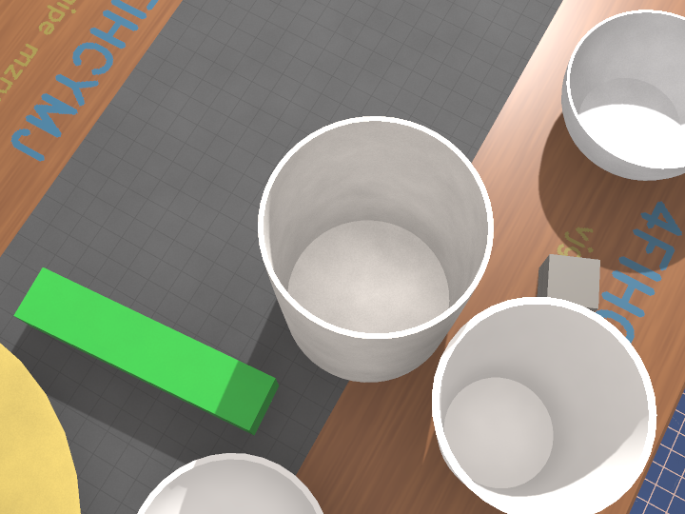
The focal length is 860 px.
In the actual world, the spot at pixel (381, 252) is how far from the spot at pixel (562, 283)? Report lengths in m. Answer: approximately 0.097 m
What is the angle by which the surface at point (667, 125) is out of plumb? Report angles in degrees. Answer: approximately 90 deg
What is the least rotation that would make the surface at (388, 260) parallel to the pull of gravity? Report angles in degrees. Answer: approximately 90 deg
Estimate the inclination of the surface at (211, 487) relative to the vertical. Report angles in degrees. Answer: approximately 55 deg
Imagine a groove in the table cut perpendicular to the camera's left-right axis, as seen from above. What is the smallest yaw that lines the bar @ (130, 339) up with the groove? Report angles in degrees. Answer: approximately 64 deg
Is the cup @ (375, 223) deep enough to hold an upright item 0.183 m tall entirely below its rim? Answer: no
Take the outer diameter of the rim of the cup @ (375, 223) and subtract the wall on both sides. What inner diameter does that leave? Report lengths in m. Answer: approximately 0.091 m
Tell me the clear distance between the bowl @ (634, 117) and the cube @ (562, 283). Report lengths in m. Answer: approximately 0.048 m
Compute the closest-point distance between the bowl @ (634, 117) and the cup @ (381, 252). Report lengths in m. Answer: approximately 0.088 m
